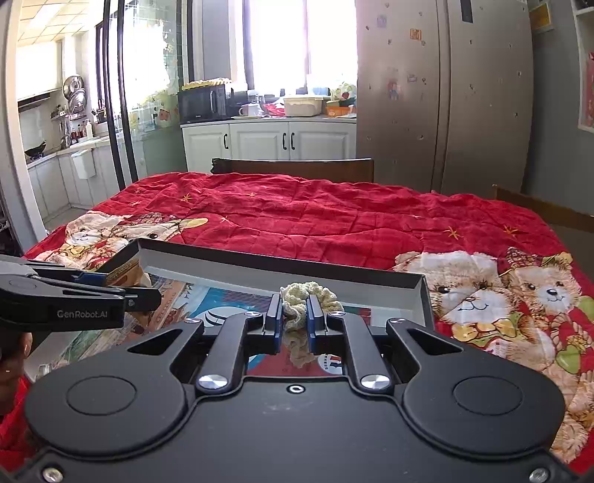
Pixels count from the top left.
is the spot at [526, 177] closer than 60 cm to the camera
Nope.
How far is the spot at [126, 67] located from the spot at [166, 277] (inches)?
Around 75.8 in.
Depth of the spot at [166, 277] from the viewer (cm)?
Maybe 28.2 cm.
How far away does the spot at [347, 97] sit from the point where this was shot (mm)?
I'd say 1650 mm.
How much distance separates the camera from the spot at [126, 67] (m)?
About 1.391 m from the camera.
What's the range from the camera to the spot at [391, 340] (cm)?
Looks like 8.0 cm.
